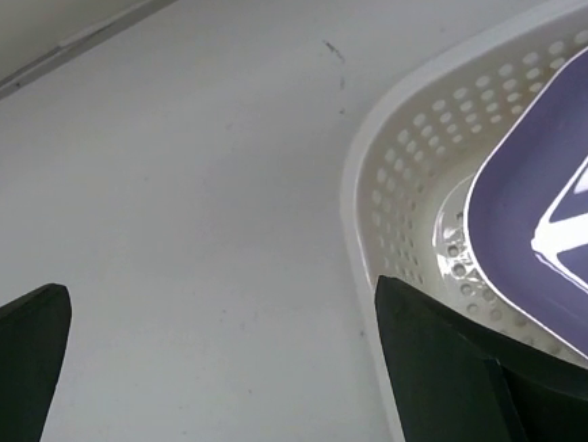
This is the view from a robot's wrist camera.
> Between the surface at [285, 300] and the white bin located at [401, 166], which is at greater depth?
the surface at [285, 300]
> Who is nearer to the camera, the surface at [10, 208] or the surface at [461, 113]?
the surface at [461, 113]
> delta depth the surface at [198, 286] vs the purple plate located at [584, 233]?
about 12.0 cm
